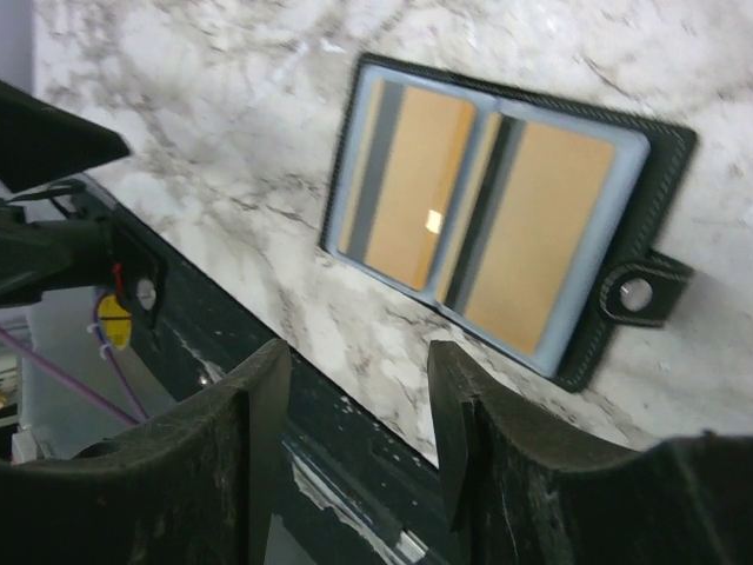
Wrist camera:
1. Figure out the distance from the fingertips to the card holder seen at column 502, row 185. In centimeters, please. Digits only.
9.7
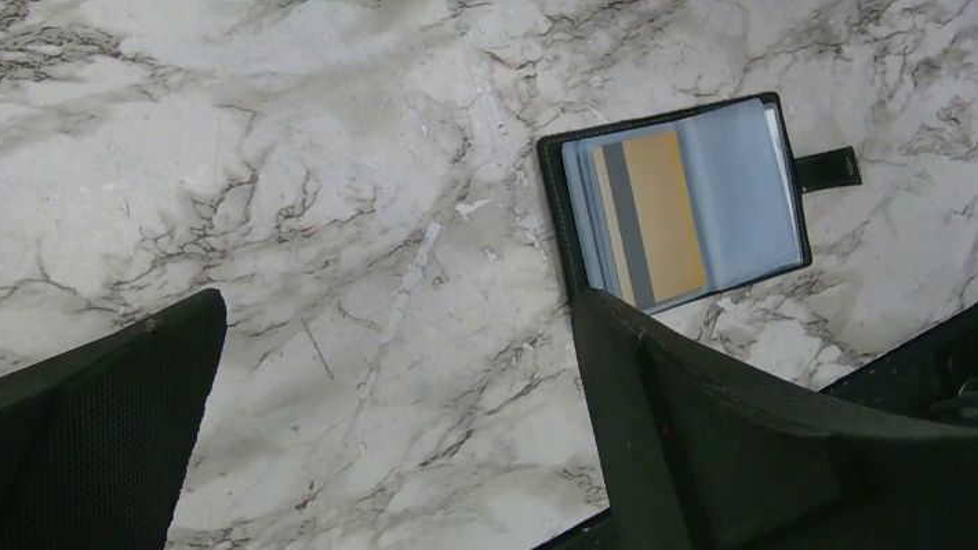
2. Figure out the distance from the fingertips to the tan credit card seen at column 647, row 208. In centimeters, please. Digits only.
20.2
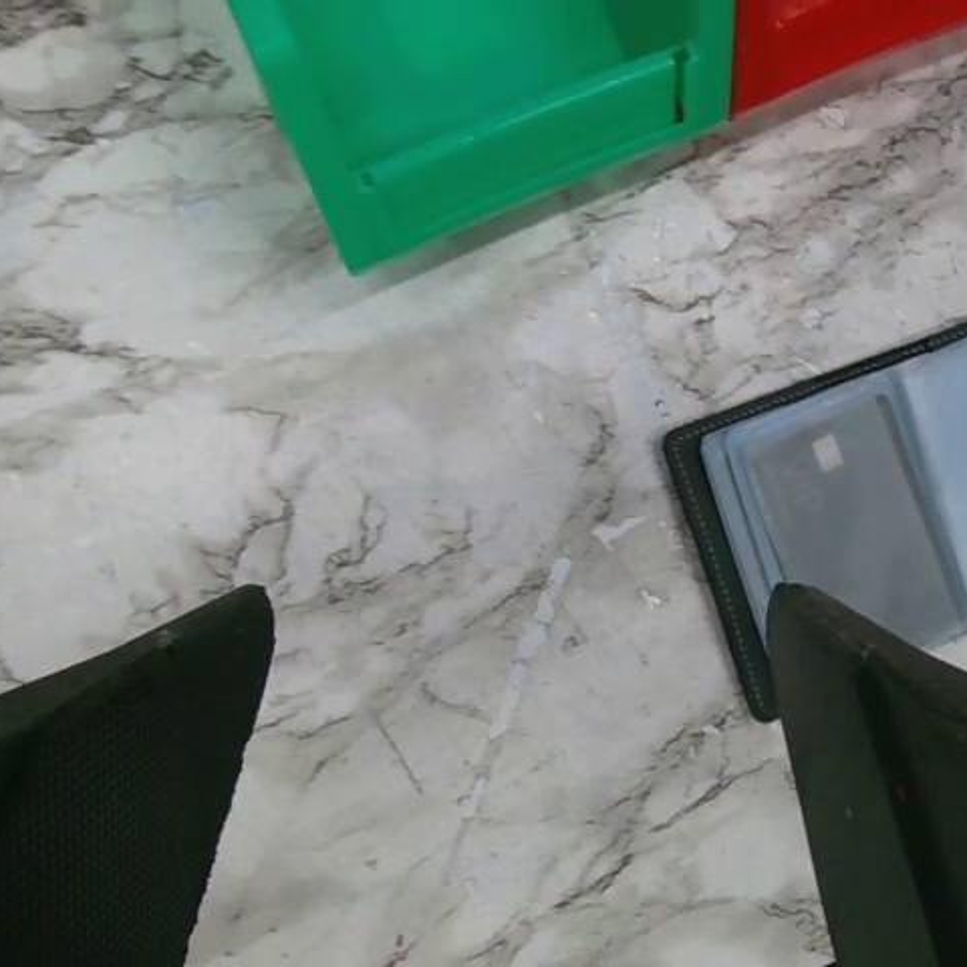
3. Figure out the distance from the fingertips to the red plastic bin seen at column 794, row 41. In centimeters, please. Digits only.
19.0
